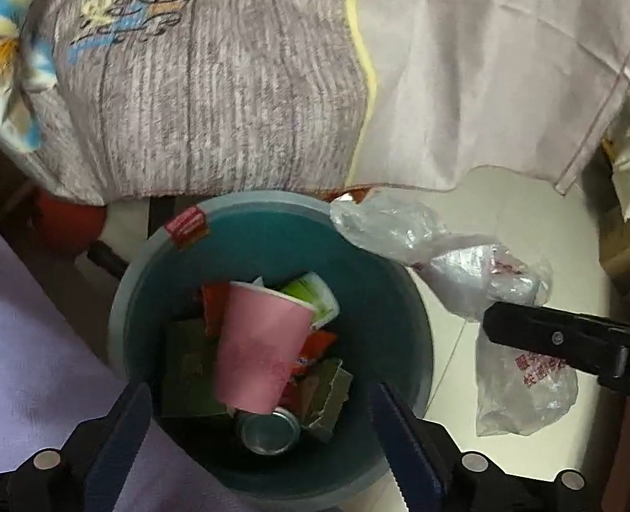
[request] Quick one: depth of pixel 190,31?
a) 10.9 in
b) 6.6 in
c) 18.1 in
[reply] a
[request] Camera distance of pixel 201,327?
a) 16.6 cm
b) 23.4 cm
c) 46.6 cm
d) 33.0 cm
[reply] d
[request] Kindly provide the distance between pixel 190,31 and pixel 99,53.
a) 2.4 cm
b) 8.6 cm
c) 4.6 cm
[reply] b
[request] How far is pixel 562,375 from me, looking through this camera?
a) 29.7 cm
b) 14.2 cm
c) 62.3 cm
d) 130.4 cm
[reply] b
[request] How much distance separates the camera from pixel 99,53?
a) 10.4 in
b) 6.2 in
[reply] a
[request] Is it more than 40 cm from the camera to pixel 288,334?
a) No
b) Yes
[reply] a
